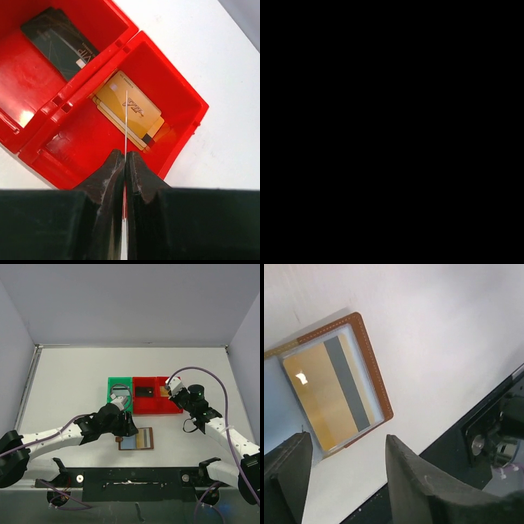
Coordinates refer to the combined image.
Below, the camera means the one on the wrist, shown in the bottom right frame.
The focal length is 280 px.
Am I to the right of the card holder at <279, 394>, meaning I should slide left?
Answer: yes
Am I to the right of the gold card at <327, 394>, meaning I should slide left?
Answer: yes
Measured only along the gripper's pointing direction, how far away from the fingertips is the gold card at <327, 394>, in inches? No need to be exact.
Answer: About 3 inches along the axis.
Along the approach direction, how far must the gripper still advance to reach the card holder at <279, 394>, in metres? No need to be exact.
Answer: 0.05 metres or so.
